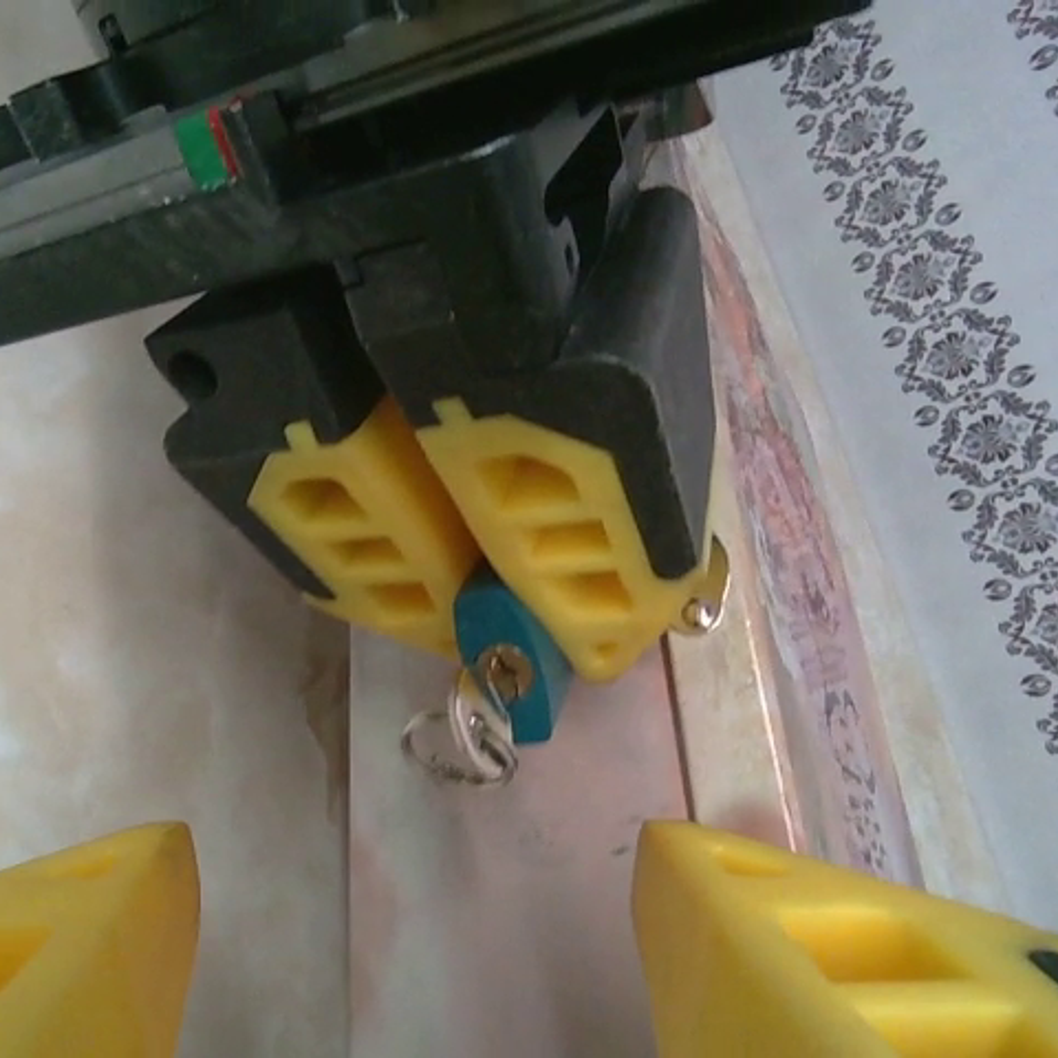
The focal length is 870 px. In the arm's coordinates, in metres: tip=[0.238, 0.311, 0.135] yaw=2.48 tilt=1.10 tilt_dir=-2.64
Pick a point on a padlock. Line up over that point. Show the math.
Padlock: pixel (505, 662)
Spot straight below the gripper: (44, 937)
Gap right in the picture ≈ 0.018 m
Gap up in the picture ≈ 0.028 m
Picture right, in the arm's axes = (cos(yaw), sin(yaw)) = (cos(2.48), sin(2.48)) = (-0.789, 0.614)
Picture up, in the arm's axes = (-sin(yaw), cos(yaw)) = (-0.614, -0.789)
Move = gap right × picture right + gap up × picture up = 0.018 × (-0.789, 0.614) + 0.028 × (-0.614, -0.789) = (-0.031, -0.011) m
Target = tip + move = (0.238, 0.311) + (-0.031, -0.011) = (0.207, 0.300) m
Length of the move = √((-0.031)² + (-0.011)²) = 0.033 m
Lined up before moving (within 0.02 m)? 0.033 ≥ 0.02, so no
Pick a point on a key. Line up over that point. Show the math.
Key: pixel (472, 728)
Spot straight below the gripper: (44, 937)
Gap right in the picture ≈ 0.019 m
Gap up in the picture ≈ 0.021 m
Picture right, in the arm's axes = (cos(yaw), sin(yaw)) = (cos(2.48), sin(2.48)) = (-0.789, 0.614)
Picture up, in the arm's axes = (-sin(yaw), cos(yaw)) = (-0.614, -0.789)
Move = gap right × picture right + gap up × picture up = 0.019 × (-0.789, 0.614) + 0.021 × (-0.614, -0.789) = (-0.028, -0.005) m
Target = tip + move = (0.238, 0.311) + (-0.028, -0.005) = (0.210, 0.306) m
Length of the move = √((-0.028)² + (-0.005)²) = 0.028 m
Lined up before moving (within 0.02 m)? 0.028 ≥ 0.02, so no
